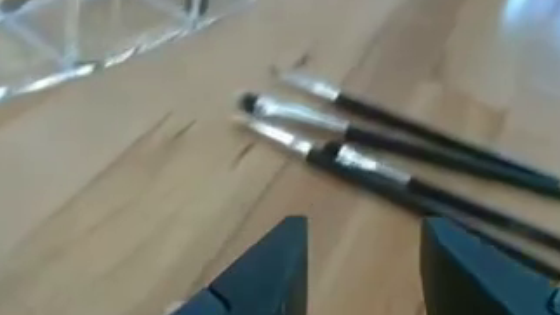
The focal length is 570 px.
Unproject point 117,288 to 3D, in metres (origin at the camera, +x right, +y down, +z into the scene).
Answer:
(-0.048, 0.039, 0.172)

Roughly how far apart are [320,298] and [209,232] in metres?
0.044

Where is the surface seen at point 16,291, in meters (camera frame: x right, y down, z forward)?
(-0.075, 0.038, 0.167)

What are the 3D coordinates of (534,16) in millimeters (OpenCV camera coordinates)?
(174, -96, 371)

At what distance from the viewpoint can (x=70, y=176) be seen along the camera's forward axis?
0.203 meters

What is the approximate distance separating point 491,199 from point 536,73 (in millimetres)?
121

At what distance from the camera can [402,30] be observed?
1.064 ft

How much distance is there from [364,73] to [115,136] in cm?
12.7

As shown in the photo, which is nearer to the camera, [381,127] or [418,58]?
[381,127]

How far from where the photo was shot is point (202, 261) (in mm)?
184

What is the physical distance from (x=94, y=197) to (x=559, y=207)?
0.183m

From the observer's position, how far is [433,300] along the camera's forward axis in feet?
0.315

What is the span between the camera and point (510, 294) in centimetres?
7.1

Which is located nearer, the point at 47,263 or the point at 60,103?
the point at 47,263

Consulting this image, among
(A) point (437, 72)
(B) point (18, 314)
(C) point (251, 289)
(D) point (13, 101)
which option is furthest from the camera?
(A) point (437, 72)

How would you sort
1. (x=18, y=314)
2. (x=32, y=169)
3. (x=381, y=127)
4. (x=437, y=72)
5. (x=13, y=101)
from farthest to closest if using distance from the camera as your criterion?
(x=437, y=72) > (x=381, y=127) > (x=13, y=101) > (x=32, y=169) > (x=18, y=314)

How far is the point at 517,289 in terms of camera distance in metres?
0.073

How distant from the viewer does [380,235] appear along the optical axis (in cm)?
20.3

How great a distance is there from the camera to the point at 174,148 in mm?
221

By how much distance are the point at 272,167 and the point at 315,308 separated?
0.064 m

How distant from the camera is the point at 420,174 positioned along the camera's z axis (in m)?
0.232

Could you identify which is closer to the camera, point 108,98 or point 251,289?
point 251,289

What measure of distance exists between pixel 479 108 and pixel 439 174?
0.061 metres
